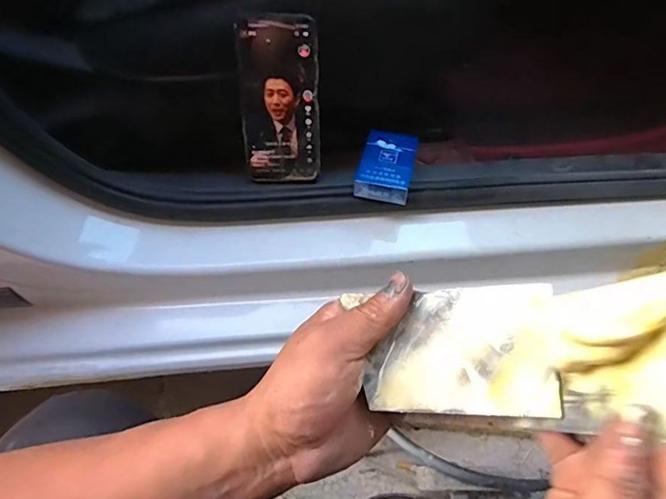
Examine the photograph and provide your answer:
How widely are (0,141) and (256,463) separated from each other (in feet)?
1.30

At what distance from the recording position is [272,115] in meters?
0.50

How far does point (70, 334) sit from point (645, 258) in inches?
25.20

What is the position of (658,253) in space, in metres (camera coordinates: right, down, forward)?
(0.379, 0.005, 0.555)

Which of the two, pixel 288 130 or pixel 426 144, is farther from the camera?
pixel 426 144

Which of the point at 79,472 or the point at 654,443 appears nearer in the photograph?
the point at 654,443

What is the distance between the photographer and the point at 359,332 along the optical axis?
29.5 centimetres

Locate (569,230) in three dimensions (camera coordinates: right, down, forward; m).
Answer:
(0.271, -0.022, 0.551)

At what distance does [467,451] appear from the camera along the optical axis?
0.75 meters

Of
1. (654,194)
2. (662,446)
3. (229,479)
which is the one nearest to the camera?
(662,446)

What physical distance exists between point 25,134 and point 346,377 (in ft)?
1.29

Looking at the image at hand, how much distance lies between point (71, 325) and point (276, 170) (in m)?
0.27

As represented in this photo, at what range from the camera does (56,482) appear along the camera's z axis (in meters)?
0.30

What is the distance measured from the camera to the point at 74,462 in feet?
1.01

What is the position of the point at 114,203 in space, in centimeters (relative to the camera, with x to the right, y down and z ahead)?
(-22.8, -4.8, 53.3)

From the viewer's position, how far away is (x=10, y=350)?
1.707 ft

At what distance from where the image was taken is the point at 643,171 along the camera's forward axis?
0.55 metres

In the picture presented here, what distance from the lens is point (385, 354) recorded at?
12.40 inches

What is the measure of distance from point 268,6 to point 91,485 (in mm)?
407

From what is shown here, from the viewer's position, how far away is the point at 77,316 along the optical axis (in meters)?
0.53

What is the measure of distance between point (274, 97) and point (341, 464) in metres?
0.34

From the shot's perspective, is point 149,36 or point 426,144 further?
point 426,144

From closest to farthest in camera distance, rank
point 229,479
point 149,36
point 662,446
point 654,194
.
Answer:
point 662,446 → point 229,479 → point 149,36 → point 654,194
